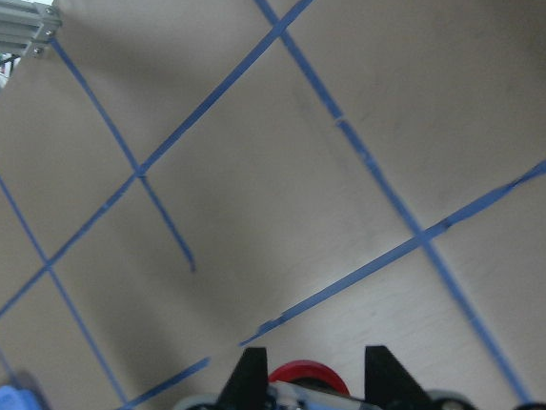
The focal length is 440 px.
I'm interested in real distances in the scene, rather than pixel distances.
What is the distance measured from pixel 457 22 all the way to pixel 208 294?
383 millimetres

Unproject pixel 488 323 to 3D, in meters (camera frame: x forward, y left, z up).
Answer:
(0.387, -0.191, -0.105)

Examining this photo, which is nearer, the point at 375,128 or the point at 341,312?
the point at 375,128

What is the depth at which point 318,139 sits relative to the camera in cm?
43.1

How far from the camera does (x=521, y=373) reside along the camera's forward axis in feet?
1.252

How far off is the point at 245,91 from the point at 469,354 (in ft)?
1.094

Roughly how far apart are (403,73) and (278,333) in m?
0.299

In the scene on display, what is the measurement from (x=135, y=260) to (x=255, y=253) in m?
0.183

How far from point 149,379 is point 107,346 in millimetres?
82

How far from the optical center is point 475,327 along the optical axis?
39.3cm

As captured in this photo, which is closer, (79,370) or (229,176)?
(229,176)

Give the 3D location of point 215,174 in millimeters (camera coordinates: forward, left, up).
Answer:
(496, 64, 33)

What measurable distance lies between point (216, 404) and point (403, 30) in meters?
0.353

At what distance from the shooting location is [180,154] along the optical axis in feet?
1.685

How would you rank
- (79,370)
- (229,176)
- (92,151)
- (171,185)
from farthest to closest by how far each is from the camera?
1. (79,370)
2. (92,151)
3. (171,185)
4. (229,176)

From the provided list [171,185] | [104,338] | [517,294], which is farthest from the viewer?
[104,338]

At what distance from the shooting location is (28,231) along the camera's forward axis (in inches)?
26.59

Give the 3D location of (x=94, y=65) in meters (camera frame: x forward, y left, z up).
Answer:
(0.550, 0.218, 0.171)

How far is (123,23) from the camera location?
1.697ft

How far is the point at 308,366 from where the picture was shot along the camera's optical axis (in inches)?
5.82

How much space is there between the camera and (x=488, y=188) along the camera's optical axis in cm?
36.8

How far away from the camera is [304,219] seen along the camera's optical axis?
0.454 m

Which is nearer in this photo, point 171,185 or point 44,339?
point 171,185
